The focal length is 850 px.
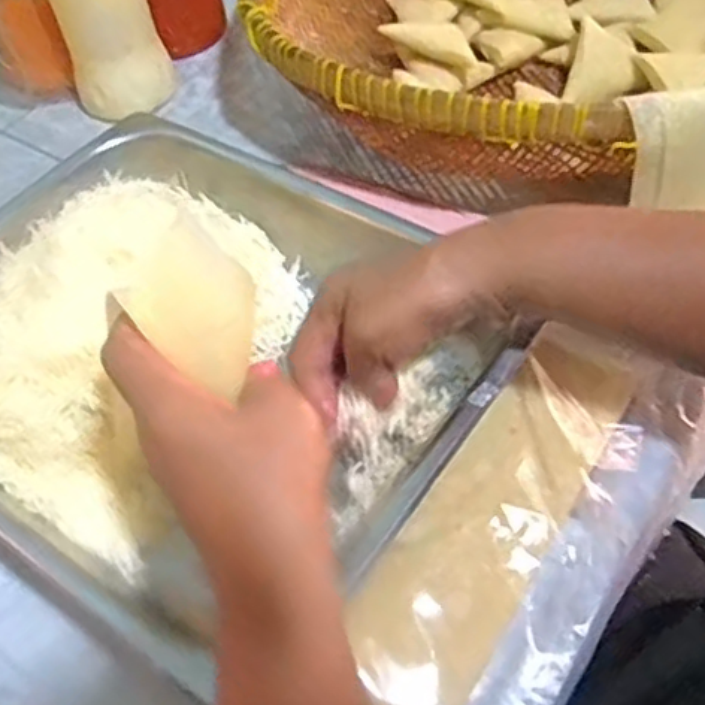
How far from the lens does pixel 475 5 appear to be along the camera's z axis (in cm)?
66.0

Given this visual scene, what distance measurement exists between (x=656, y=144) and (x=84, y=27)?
0.405 metres

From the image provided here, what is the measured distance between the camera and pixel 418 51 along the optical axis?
626mm

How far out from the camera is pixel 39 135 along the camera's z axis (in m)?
0.660

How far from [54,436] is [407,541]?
0.188m

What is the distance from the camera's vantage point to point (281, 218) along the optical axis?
0.528 metres

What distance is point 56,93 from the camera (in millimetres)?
681

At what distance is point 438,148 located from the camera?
50.2 centimetres

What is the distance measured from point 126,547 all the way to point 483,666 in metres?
0.184

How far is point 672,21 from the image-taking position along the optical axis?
644 mm

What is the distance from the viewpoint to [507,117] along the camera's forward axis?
464mm

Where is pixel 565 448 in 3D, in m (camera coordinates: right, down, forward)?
(0.105, 0.047, 0.422)

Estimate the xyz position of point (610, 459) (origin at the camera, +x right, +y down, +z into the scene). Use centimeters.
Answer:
(12.4, 5.1, 41.2)

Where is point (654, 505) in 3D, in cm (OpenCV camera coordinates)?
(15.2, 7.6, 42.9)

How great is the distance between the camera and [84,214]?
1.500 feet

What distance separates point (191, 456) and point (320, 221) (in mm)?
240
